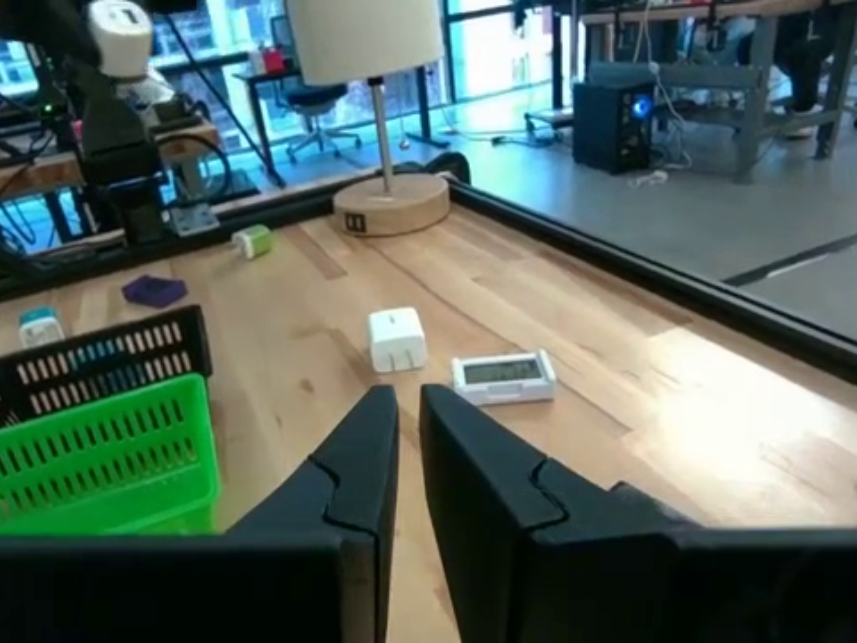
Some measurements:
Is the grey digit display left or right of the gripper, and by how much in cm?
right by 7.9
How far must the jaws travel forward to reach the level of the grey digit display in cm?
23.7
